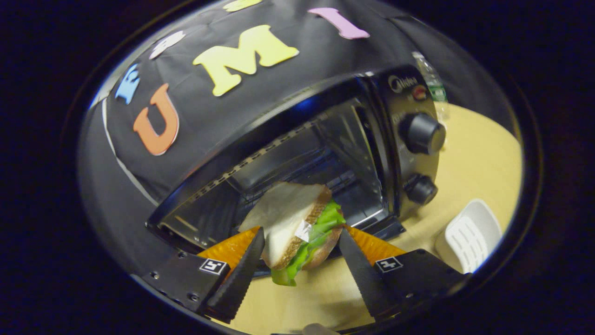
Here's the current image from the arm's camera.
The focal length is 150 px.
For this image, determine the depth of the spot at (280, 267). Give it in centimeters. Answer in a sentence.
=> The spot at (280, 267) sits about 10.8 centimetres away.
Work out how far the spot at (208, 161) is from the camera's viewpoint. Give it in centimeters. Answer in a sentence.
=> I'd say 8.5 centimetres.
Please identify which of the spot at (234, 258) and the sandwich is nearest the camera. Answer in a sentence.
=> The nearer one is the spot at (234, 258).
